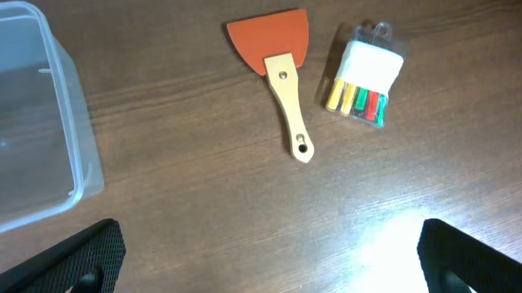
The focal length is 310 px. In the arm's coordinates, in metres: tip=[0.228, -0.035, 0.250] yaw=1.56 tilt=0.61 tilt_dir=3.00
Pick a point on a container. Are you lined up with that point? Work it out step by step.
Container: at (34, 172)
Where the gripper would land if lowered vertically: (245, 192)
Error right in the image ≈ -0.233 m
Error up in the image ≈ 0.020 m
Image right, in the arm's axes = (cos(yaw), sin(yaw)) = (cos(1.56), sin(1.56)) = (0.011, 1.000)
Image up, in the arm's axes = (-sin(yaw), cos(yaw)) = (-1.000, 0.011)
Move = error right × image right + error up × image up = -0.233 × (0.011, 1.000) + 0.020 × (-1.000, 0.011) = (-0.023, -0.233) m
Goal = tip + move = (0.228, -0.035) + (-0.023, -0.233) = (0.205, -0.268) m
Length of the move = √((-0.023)² + (-0.233)²) = 0.234 m
Lined up (within 0.02 m)? 0.234 ≥ 0.02, so no
